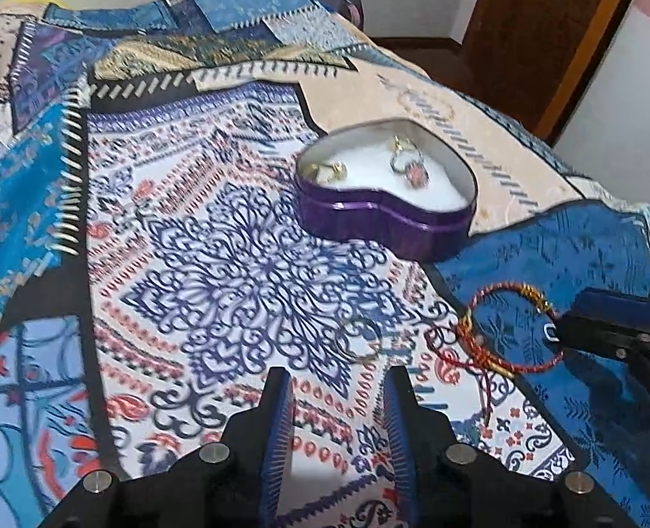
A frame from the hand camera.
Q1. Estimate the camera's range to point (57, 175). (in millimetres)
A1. ~203 mm

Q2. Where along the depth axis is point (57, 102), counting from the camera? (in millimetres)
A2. ~218 mm

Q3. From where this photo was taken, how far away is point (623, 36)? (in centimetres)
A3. ~74.0 cm

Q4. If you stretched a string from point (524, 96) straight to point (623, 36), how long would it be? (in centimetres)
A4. ~96.8 cm

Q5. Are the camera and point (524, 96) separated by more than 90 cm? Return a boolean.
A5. true

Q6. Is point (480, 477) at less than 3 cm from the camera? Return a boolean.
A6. false

